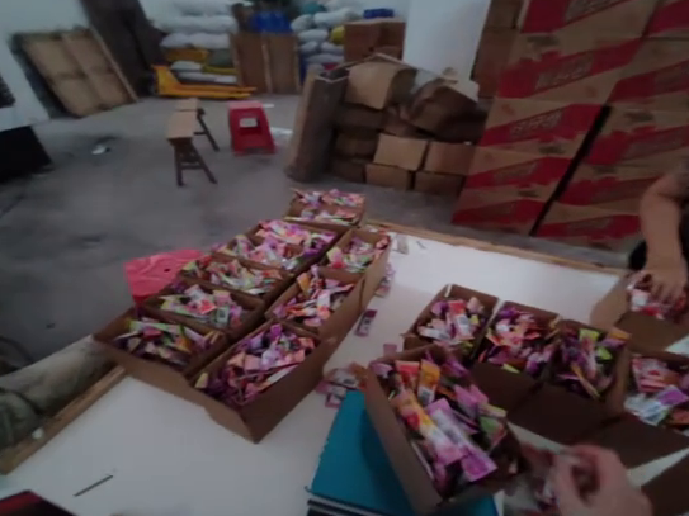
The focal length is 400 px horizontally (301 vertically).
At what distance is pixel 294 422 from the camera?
74.9 cm

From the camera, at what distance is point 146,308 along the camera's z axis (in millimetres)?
793

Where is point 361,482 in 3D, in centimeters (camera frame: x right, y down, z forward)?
(2.7, 47.4, 59.5)

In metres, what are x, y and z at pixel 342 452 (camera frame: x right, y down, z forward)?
(-0.002, 0.419, 0.613)

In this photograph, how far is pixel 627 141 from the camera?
6.572ft

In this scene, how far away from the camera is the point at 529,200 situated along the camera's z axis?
2.46 meters

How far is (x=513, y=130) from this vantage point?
2184 mm

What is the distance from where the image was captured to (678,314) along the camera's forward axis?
35.60 inches

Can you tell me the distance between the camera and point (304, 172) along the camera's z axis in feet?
10.60

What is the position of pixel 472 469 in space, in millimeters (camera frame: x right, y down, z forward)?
(140, 306, 411)

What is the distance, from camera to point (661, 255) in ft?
3.19

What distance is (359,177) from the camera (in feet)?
11.10
